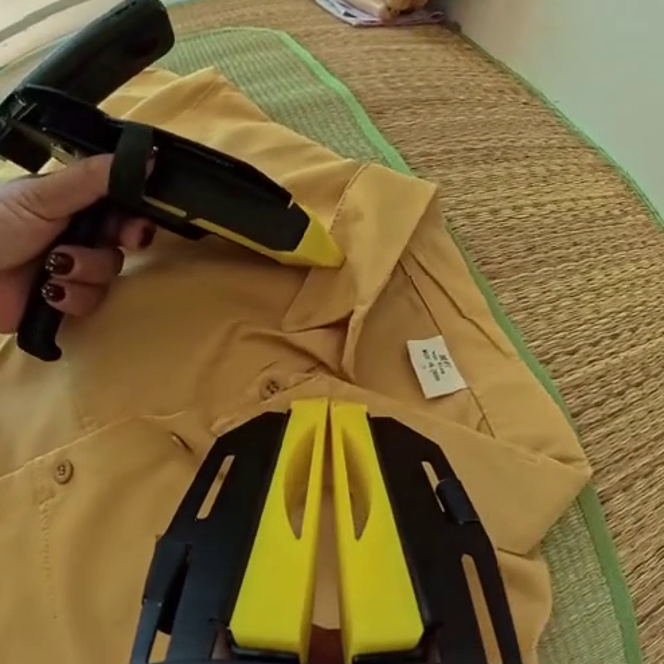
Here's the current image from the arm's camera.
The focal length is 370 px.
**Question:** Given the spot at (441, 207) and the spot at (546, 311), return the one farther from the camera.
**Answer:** I'd go with the spot at (441, 207).

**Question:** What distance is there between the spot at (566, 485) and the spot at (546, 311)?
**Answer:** Just about 14.3 centimeters.

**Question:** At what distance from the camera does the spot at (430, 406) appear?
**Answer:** About 21.3 centimeters.

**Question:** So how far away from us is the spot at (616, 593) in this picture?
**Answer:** Around 16.3 centimeters.

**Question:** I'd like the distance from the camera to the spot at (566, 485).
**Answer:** 16.3 centimeters.

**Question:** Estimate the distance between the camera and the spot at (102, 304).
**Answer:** Depth: 24.3 centimeters.

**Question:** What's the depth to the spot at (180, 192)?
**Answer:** 17.7 centimeters, roughly.

